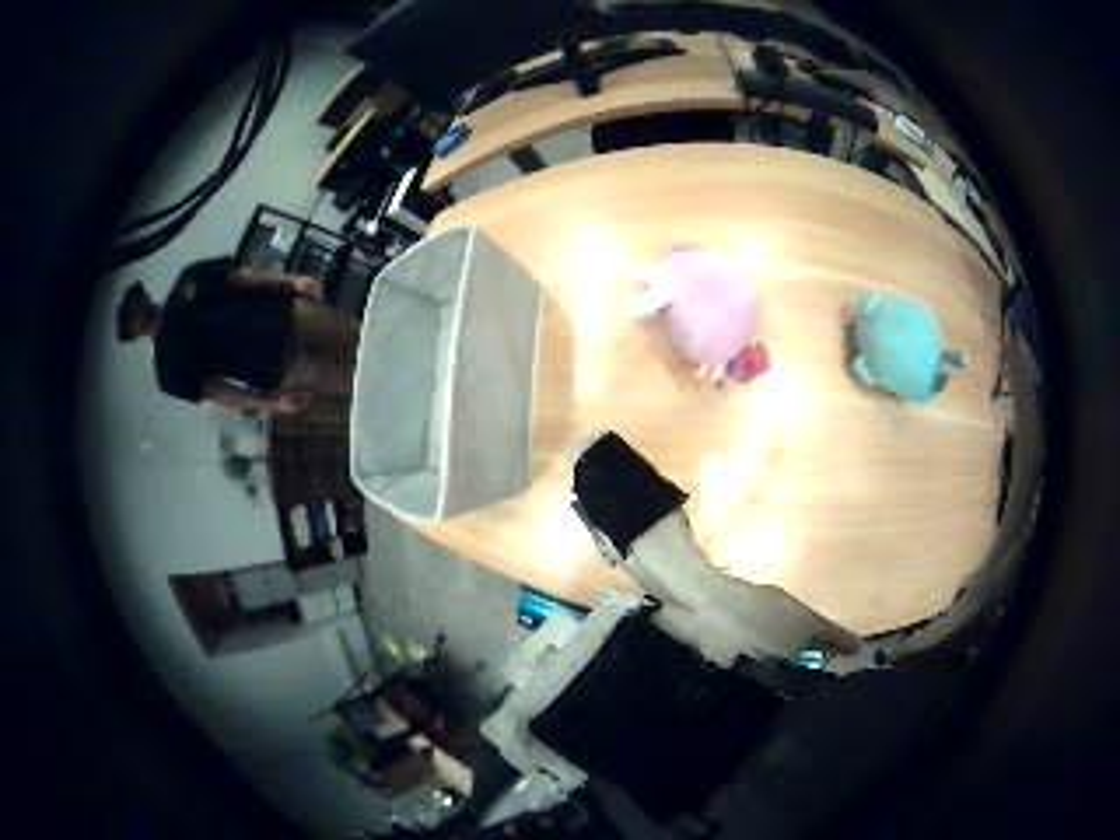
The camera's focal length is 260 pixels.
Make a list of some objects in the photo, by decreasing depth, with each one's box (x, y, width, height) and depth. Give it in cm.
grey storage bin: [350, 228, 192, 294]; 46.5 cm
pink plush toy: [634, 245, 132, 137]; 20.4 cm

